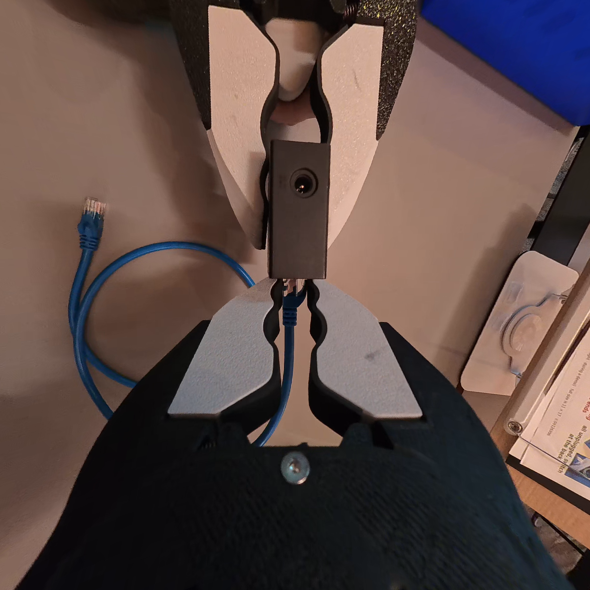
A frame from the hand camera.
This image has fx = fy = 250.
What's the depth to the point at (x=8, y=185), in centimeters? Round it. 18 centimeters
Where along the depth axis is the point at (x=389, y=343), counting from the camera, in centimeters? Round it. 9 centimeters
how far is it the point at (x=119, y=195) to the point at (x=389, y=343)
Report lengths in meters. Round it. 0.23 meters
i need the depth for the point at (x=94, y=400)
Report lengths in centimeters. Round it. 22 centimeters
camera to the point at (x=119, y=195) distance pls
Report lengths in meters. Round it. 0.20 meters
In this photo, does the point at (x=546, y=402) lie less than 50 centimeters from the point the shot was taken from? Yes
